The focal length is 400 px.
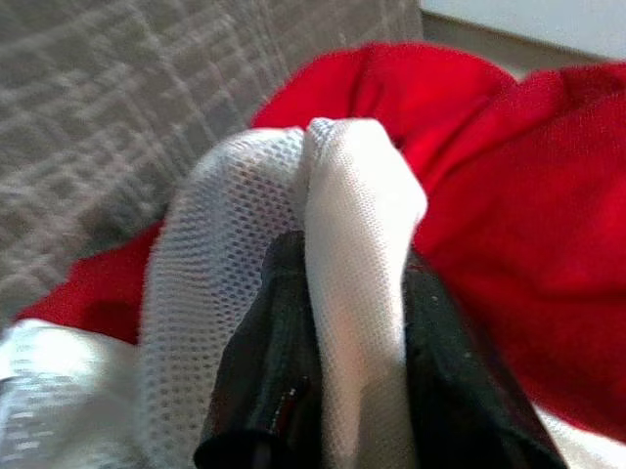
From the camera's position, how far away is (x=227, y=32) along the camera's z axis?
17.5 centimetres

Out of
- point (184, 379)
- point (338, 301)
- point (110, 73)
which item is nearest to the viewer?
point (338, 301)

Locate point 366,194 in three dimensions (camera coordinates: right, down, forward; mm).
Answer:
(9, -6, 69)

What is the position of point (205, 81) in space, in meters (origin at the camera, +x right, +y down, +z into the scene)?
(-0.047, -0.065, 0.173)

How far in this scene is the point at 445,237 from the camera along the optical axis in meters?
0.092

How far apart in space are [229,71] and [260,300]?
0.145 metres

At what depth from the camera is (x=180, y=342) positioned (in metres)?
0.088

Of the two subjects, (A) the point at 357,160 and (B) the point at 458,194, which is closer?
(A) the point at 357,160

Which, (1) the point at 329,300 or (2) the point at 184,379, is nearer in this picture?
(1) the point at 329,300

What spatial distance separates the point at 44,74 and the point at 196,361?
112mm

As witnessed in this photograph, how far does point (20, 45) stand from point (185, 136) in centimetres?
6.1

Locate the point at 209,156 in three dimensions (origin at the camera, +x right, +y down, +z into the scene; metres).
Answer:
(-0.027, -0.019, 0.104)

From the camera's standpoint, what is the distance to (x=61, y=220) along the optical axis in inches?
5.55

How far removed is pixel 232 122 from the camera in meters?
0.186

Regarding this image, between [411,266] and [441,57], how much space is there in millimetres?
78

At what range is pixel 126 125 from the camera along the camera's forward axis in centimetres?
15.3

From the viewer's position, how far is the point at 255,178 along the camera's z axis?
3.77 inches

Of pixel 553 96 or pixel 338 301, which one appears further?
pixel 553 96

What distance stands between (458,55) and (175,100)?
11.1 centimetres

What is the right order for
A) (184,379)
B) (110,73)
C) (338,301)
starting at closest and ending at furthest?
1. (338,301)
2. (184,379)
3. (110,73)

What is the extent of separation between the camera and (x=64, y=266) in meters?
0.141

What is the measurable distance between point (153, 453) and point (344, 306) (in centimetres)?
4.9

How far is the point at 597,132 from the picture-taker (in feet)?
0.283
